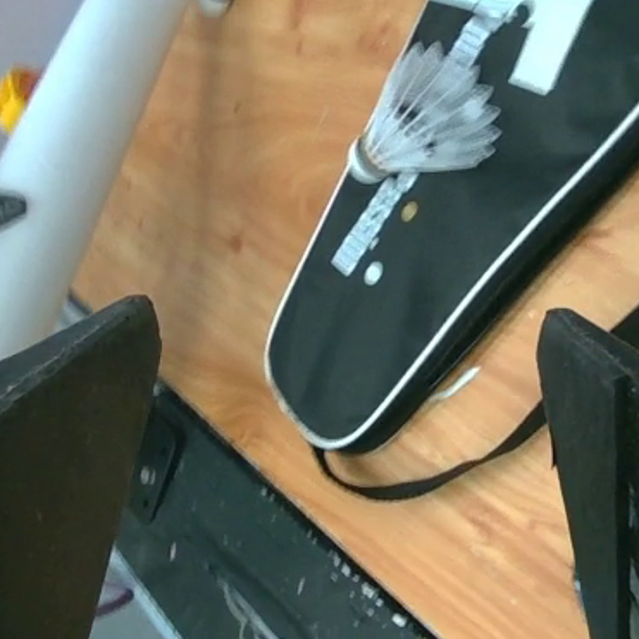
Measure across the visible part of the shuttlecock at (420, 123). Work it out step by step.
Physical size ≈ 5.8 cm
Opposite edges: (380, 103), (485, 158)
Apparent size = √((485 − 380)² + (158 − 103)²) = 119 px
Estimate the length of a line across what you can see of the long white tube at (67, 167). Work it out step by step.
Physical size ≈ 6.4 cm
Opposite edges: (10, 137), (109, 190)
Apparent size = √((109 − 10)² + (190 − 137)²) = 112 px
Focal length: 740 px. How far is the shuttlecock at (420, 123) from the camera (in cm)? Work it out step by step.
Distance from the camera = focal length × physical size / apparent size = 740 × 5.8 / 119 = 36.1 cm
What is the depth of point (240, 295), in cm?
50.0
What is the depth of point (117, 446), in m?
0.124
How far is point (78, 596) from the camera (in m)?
0.109
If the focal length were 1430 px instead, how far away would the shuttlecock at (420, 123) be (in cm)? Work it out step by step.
Distance from the camera = focal length × physical size / apparent size = 1430 × 5.8 / 119 = 69.7 cm
